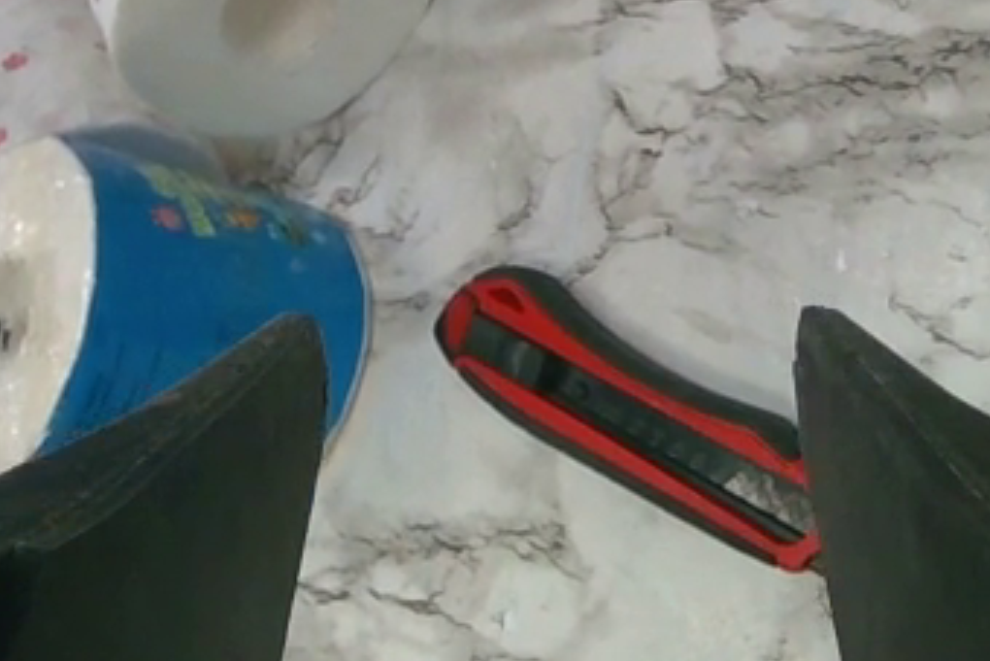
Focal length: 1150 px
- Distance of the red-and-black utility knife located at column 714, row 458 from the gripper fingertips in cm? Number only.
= 14.8
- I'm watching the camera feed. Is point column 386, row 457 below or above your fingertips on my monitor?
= below
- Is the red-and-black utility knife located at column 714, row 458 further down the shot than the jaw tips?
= yes
